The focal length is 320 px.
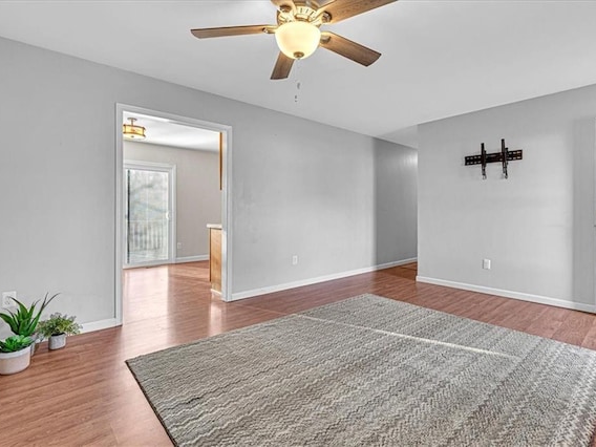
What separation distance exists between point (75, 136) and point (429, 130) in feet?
15.2

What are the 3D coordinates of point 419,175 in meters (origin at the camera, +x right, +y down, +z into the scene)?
(1.96, -0.77, 5.08)

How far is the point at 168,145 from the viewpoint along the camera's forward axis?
680 centimetres

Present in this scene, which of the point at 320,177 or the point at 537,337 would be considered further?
the point at 320,177

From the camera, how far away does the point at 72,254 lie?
9.50 feet

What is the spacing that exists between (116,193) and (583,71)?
4.78 metres

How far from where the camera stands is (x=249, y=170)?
13.7ft

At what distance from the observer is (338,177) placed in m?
5.36

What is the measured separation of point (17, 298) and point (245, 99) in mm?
3033

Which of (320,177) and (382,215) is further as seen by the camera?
(382,215)

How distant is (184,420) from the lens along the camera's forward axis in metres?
1.66

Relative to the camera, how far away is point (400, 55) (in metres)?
2.81

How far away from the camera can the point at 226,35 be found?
204 centimetres

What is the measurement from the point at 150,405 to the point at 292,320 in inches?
63.7

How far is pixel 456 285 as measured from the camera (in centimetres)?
462

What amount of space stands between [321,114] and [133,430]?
165 inches

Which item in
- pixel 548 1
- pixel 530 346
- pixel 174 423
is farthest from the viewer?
pixel 530 346

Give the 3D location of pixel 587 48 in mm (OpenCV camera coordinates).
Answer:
(2482, -1498, 2673)

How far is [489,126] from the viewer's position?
4.27 metres

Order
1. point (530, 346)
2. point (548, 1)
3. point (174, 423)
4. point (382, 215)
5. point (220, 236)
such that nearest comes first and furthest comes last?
point (174, 423) < point (548, 1) < point (530, 346) < point (220, 236) < point (382, 215)

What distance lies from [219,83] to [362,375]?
3.16 meters

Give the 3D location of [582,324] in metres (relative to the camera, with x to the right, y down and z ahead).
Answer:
(2.82, 1.00, 3.08)

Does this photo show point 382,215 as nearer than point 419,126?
No
